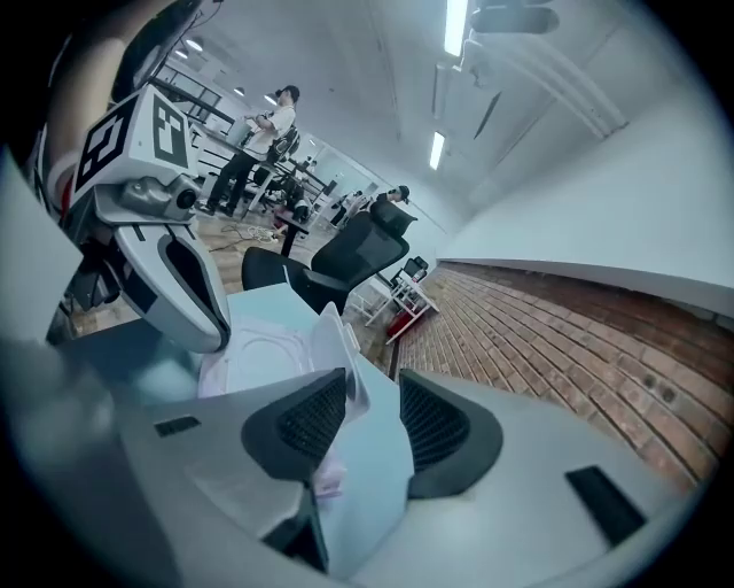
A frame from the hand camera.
Measure the straight-line distance from the spot at (469, 279) to the spot at (421, 324).
A: 2.6 feet
B: 0.6 feet
C: 1.2 feet
Answer:
A
What's the distance between the spot at (496, 183) and the spot at (436, 254)?
A: 1.8 feet
B: 3.6 feet
C: 14.5 feet
D: 7.2 feet
Answer:
D
Relative to the camera, is the spot at (343, 171) farther off than the spot at (421, 324)?
A: No
B: Yes
Answer:
B
Which is the far one, the spot at (496, 183) or the spot at (469, 279)?
A: the spot at (496, 183)
B: the spot at (469, 279)
Answer:
A
Can you tell if the spot at (436, 254) is more than 20 feet away from the camera?
A: No
B: Yes
Answer:
A
Range to the spot at (389, 128)?
A: 12.0 feet
B: 21.9 feet
C: 3.6 feet
D: 6.6 feet
Answer:
A
From the camera, how far is the spot at (260, 237)?
A: 4.4 feet
B: 6.5 feet
Answer:
B
